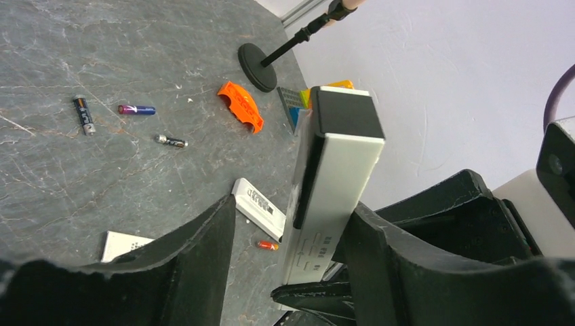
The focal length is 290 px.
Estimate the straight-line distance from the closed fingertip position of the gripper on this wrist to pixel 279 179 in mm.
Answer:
418

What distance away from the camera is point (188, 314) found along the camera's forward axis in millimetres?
80

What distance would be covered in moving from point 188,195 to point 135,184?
70 mm

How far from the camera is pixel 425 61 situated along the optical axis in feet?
2.60

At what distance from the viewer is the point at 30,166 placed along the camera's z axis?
0.25 meters

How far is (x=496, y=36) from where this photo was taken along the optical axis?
0.71 m

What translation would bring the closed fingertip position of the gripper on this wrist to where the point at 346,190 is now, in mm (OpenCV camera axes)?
(22, -10, -43)

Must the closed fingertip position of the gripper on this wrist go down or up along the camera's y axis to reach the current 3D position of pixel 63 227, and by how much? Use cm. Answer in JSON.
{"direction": "down", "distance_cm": 3.6}

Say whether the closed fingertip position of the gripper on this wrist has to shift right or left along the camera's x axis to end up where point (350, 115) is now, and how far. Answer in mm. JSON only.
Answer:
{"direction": "right", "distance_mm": 22}

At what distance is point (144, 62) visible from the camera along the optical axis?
0.39m

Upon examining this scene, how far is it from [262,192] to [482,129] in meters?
0.60

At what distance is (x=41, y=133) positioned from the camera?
262 millimetres

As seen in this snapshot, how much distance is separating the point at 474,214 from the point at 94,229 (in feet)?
1.01

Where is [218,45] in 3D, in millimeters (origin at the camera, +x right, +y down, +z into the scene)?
(-141, -226, 561)

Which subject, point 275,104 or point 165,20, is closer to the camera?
point 165,20

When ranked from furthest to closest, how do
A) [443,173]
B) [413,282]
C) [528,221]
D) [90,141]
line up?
[443,173] > [90,141] > [528,221] > [413,282]

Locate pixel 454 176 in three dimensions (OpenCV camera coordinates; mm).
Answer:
(94, 8, 168)

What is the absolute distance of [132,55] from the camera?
38.0 centimetres

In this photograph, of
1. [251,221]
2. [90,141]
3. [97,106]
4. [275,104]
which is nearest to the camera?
[90,141]

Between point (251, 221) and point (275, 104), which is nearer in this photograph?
point (251, 221)

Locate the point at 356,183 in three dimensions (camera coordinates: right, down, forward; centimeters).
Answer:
(2.3, 0.7, 10.4)

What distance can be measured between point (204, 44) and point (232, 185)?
0.27 meters

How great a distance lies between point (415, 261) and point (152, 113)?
1.219ft

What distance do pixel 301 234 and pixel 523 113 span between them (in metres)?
0.81

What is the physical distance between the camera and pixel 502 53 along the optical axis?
0.71 m

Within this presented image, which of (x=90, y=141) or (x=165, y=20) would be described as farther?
(x=165, y=20)

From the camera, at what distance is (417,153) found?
814 millimetres
